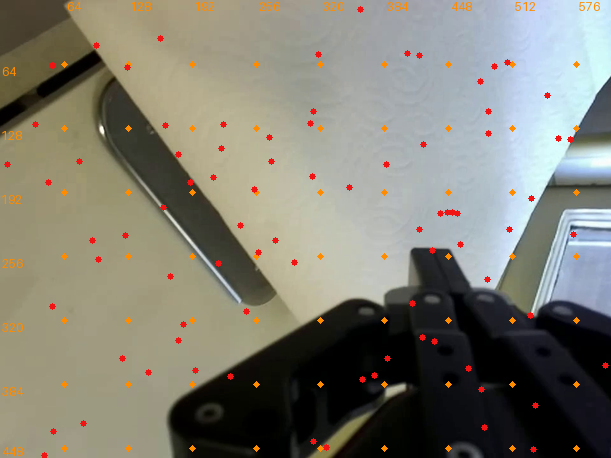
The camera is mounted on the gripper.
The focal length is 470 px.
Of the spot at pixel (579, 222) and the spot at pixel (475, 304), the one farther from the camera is the spot at pixel (579, 222).
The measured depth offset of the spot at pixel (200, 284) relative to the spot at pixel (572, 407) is 242mm.
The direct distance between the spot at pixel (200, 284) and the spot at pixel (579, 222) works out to 445mm.
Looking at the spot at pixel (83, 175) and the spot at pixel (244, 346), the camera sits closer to the spot at pixel (83, 175).
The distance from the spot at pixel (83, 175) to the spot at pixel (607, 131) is 525mm.
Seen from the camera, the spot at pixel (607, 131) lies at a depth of 502mm.
